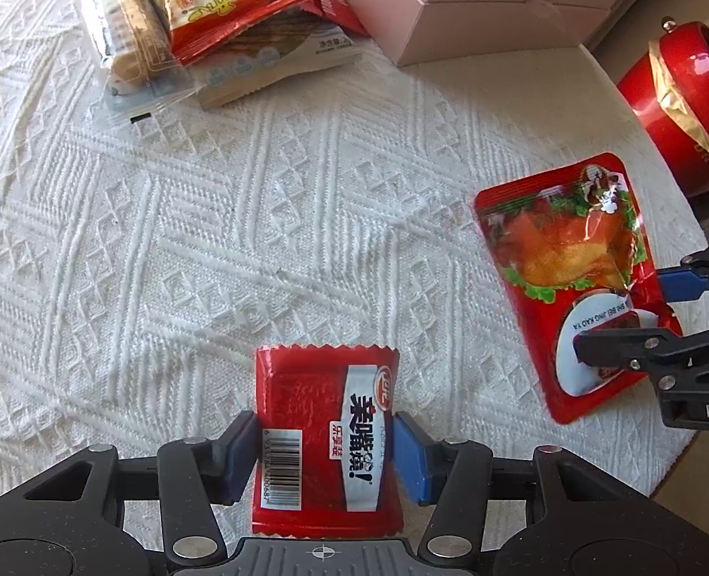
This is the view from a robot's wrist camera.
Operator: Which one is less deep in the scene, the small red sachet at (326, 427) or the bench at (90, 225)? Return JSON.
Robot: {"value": "small red sachet"}
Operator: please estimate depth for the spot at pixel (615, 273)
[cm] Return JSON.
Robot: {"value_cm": 18.6}
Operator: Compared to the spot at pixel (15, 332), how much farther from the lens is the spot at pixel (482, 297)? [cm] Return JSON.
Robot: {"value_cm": 5.5}
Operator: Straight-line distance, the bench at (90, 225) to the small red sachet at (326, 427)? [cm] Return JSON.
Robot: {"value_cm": 13.5}
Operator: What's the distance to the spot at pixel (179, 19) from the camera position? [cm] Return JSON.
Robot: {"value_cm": 17.1}
